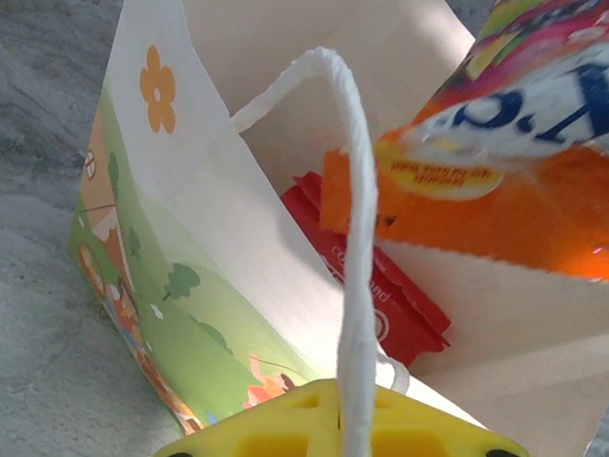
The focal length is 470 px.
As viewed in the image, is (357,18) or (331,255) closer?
(357,18)

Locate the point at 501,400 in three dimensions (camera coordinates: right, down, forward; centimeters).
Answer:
(9.9, 8.6, 22.5)

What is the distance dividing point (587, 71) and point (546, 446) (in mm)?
168

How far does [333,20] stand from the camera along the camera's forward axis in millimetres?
210

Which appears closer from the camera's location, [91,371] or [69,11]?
[91,371]

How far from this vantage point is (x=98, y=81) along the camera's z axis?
0.407 meters

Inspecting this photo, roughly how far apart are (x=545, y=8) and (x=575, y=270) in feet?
0.237

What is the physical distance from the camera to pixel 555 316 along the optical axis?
8.95 inches

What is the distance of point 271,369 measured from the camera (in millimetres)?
148

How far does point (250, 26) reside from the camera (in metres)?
0.185

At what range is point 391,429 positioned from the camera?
0.070 m

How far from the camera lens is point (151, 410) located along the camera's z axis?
324 millimetres

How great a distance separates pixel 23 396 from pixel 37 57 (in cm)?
26.4

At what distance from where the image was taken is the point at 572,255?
0.097m

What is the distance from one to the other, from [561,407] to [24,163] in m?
0.375

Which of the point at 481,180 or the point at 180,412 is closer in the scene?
the point at 481,180

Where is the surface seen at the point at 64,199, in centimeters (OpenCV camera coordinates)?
(-17.8, -2.2, 35.3)
